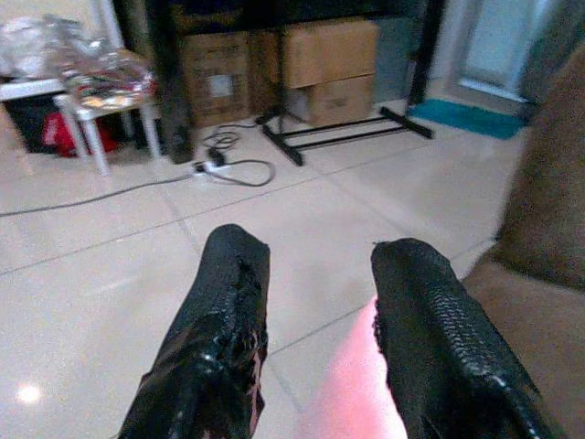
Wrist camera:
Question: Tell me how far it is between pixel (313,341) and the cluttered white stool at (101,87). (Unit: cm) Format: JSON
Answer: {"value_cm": 103.7}

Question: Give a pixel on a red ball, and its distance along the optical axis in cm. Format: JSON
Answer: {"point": null, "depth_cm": null}

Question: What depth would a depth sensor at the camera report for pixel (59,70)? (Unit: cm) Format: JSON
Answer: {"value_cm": 120.7}

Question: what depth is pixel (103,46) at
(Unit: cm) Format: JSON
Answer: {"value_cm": 116.9}

